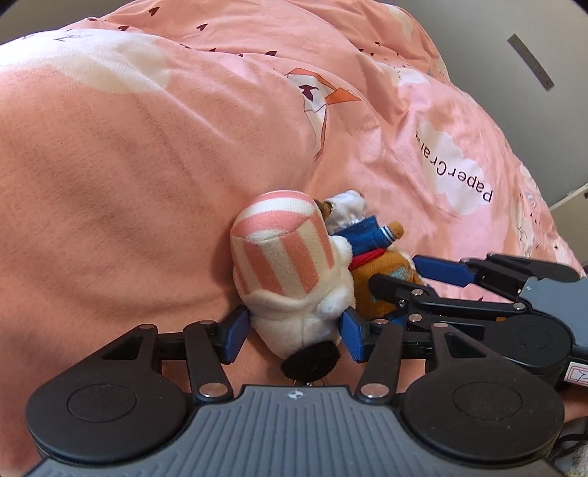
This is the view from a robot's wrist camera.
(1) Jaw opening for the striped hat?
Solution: I'd estimate 5.0cm.
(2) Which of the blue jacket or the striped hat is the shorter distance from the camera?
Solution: I'd say the striped hat.
